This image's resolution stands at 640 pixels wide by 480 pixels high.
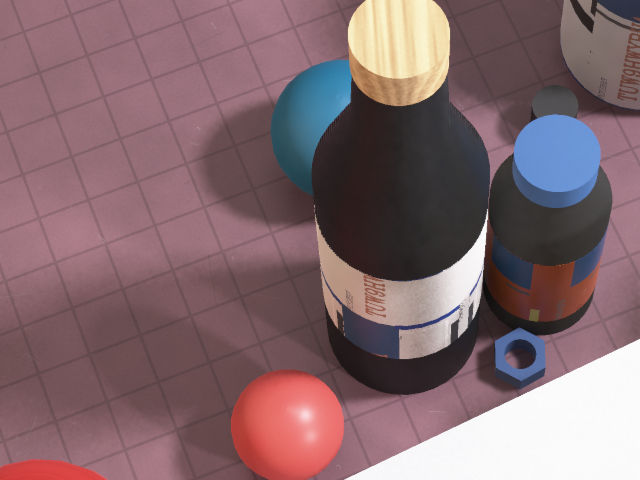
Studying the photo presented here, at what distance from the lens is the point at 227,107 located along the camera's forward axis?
853mm

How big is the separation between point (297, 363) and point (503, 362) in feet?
0.27

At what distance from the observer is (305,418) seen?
2.469 feet

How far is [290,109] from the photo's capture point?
795mm

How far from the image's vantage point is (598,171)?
0.73 metres

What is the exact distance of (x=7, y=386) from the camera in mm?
806

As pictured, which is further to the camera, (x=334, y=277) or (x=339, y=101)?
(x=339, y=101)

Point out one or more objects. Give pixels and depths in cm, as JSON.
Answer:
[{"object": "ball", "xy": [287, 425], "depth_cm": 75.1}]

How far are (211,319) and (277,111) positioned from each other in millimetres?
87

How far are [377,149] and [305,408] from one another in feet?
0.49

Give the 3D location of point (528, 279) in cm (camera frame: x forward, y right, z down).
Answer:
(75.7, 7.7, 1.5)

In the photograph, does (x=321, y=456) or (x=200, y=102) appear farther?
(x=200, y=102)

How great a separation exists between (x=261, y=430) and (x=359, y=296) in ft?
0.23

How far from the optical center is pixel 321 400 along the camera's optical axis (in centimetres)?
75.9

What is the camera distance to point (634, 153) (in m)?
0.84

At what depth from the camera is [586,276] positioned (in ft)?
2.51

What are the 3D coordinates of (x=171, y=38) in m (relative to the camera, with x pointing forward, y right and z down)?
(0.867, -0.063, -0.086)
